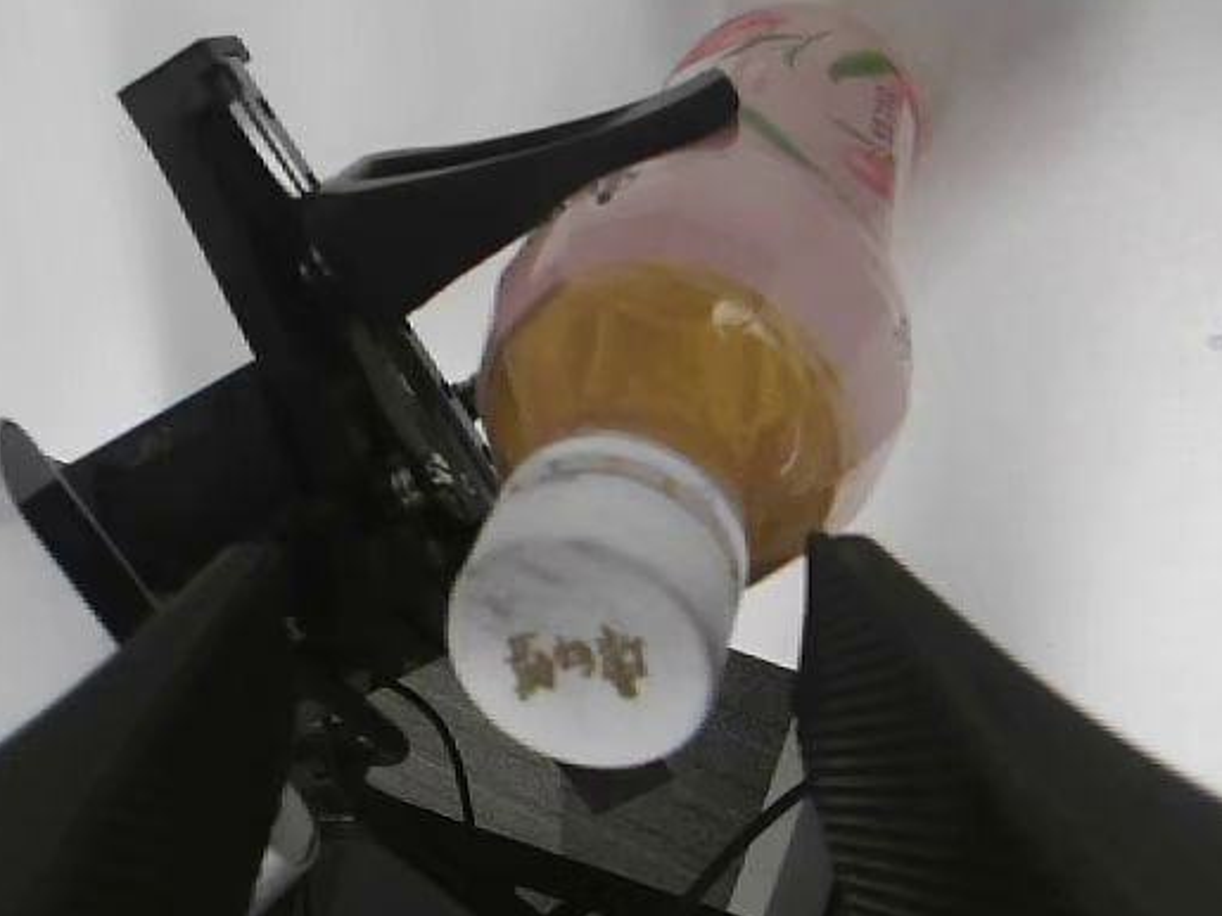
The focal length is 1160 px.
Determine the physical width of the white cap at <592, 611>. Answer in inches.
1.1 inches wide.
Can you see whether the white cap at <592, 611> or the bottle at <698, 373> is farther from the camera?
The bottle is the farther one.
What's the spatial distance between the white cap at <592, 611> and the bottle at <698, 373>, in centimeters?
3.5 centimeters or so.
